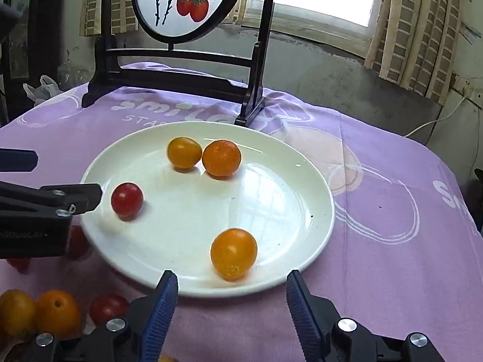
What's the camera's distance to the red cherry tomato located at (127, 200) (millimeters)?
The red cherry tomato located at (127, 200) sits about 215 mm away.

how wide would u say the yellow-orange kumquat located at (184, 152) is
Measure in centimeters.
It's about 4.0 cm across.

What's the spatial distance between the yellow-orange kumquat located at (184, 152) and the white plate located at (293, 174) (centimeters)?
~13.0 cm

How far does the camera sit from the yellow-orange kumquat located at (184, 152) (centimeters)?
Its depth is about 28.0 cm.

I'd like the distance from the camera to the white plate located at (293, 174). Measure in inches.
Roughly 11.6 in from the viewpoint.

